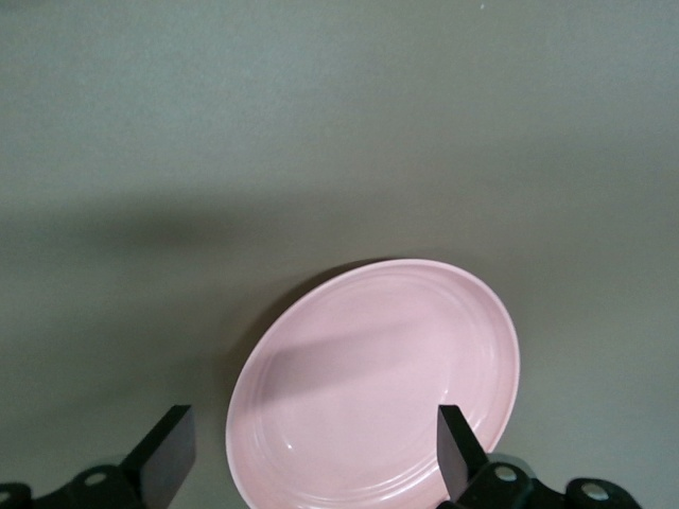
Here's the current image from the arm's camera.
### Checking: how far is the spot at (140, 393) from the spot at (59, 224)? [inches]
About 3.9 inches.

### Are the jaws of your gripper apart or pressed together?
Apart

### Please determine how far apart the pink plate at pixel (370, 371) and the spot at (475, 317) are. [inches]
About 3.1 inches.

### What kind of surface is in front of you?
A plain, smooth grey-green surface

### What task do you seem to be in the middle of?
Reaching for a pink plate

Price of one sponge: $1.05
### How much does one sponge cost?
One sponge costs $1.05.

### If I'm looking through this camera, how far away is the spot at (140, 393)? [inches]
About 8.8 inches.

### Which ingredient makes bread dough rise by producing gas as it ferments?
Yeast

